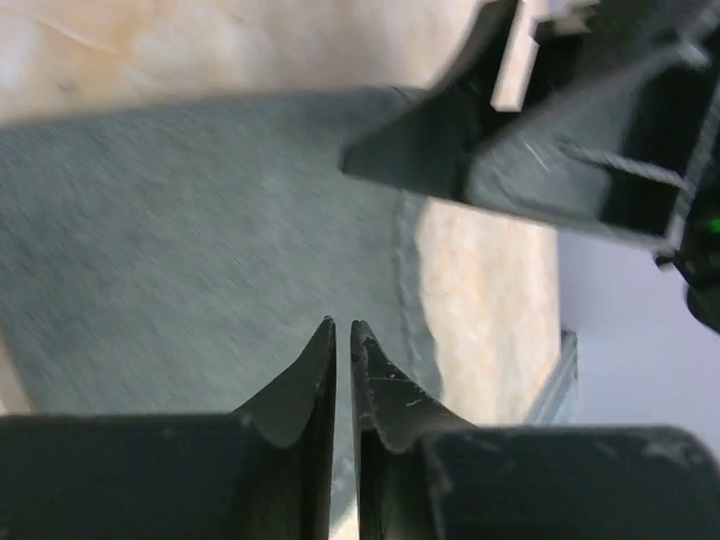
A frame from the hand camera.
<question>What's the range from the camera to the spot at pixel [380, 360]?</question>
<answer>About 110 mm.</answer>
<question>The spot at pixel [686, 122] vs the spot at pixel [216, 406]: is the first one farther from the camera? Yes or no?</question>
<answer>No.</answer>
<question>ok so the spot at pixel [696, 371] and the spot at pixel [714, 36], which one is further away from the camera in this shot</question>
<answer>The spot at pixel [696, 371].</answer>
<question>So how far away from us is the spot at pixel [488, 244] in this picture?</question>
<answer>About 472 mm.</answer>
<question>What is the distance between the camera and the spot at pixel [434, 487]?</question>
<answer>About 31 mm.</answer>
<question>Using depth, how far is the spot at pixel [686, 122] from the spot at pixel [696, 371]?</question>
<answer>About 669 mm.</answer>
